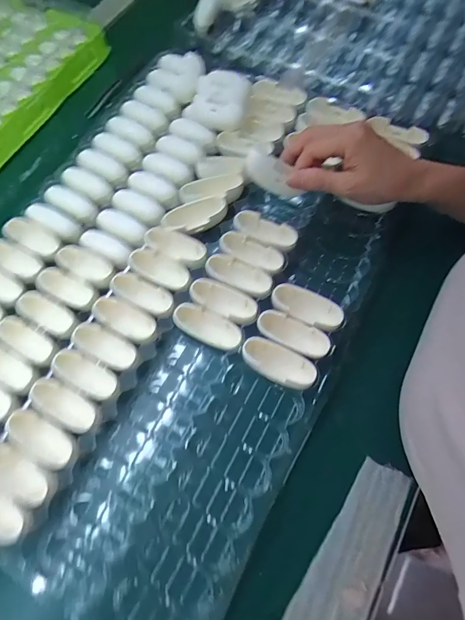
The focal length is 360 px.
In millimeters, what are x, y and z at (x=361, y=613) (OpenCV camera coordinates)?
(99, 234, 280)

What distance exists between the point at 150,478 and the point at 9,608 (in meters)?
0.15

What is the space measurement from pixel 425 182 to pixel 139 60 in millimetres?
482

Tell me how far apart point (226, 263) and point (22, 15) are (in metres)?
0.54

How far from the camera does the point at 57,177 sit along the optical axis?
1.425 ft

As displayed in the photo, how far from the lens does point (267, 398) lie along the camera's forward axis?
33.8 cm

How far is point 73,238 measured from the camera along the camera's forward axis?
1.332ft

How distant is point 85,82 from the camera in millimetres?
539

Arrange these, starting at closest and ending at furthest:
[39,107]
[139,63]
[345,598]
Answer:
1. [345,598]
2. [39,107]
3. [139,63]

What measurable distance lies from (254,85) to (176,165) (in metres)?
0.16

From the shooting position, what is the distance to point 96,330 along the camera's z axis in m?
0.35

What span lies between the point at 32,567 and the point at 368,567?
0.904 feet

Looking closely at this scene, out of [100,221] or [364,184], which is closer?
[364,184]

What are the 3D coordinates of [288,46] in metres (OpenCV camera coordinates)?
(0.082, -0.384, 0.530)

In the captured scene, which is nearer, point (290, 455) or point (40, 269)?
point (290, 455)

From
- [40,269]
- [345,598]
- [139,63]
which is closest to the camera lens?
[345,598]

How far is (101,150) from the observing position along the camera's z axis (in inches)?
17.76

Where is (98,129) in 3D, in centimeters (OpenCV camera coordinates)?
(-16.9, -22.9, 46.1)

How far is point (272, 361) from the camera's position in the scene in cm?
33.2

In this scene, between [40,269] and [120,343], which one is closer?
[120,343]

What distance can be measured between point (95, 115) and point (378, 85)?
39.3 cm

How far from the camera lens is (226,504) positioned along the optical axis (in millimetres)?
306

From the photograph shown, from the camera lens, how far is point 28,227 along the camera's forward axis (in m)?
0.40
